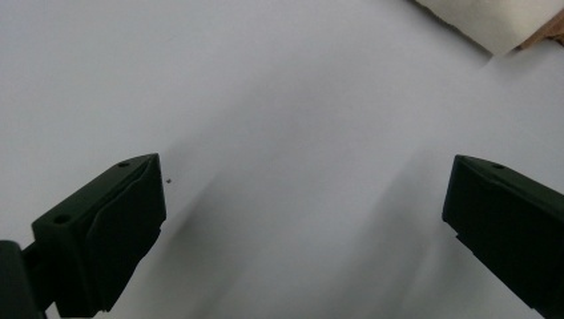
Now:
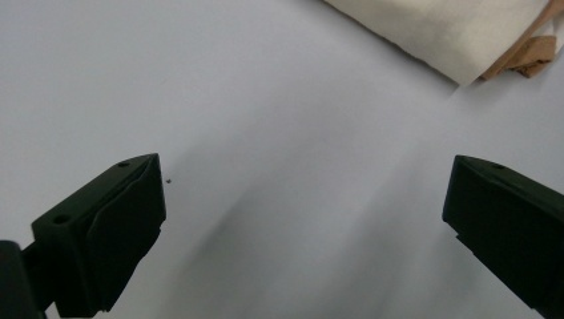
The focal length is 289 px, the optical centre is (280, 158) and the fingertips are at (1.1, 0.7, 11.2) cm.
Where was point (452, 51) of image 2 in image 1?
[491, 17]
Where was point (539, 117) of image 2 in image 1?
out of view
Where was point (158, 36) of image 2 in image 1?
out of view
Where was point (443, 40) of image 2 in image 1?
[482, 4]
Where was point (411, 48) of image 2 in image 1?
[444, 13]
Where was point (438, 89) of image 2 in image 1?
[469, 58]
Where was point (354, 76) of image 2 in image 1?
[381, 40]
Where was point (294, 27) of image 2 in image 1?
out of view
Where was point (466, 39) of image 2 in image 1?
[508, 5]
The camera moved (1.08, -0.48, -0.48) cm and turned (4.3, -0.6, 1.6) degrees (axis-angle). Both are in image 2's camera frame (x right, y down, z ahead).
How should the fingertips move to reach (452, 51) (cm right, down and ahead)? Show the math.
In image 1: (491, 17)
Lens distortion: small
Without the rotation = (491, 17) rotated by (-4.3, 0.6, -1.6) degrees = (485, 36)
Parallax in x = 485 - 452 = 33 px
Pixels from centre = 485 - 280 = 205 px
Depth = (focal length * move right - pixels from centre * move ahead) / parallax = (289 * 1.08 - 205 * (-0.48)) / 33 = (312.12 - (-98.4)) / 33 = 410.52 / 33 = 12.4 cm
Right of the camera ~ 7.5 cm
Down from the camera ~ -4.7 cm
Offset = (right, down, depth) - fingertips = (7.5, -4.7, 12.4) - (1.1, 0.7, 11.2) = (6.4, -5.4, 1.2) cm
Is that point where the fingertips would close? no
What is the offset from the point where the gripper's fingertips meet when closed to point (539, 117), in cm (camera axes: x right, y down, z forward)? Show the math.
In image 1: out of view, so can't triangulate
Estimated depth ~ 13.3 cm
Right of the camera = (x - centre x) * depth / focal length = (539 - 280) * 13.3 / 289 = 11.9 cm
Down from the camera = (y - centre y) * depth / focal length = (117 - 158) * 13.3 / 289 = -1.9 cm
Offset = (right, down, depth) - fingertips = (11.9, -1.9, 13.3) - (1.1, 0.7, 11.2) = (10.8, -2.6, 2.1) cm
Is that point where the fingertips would close? no
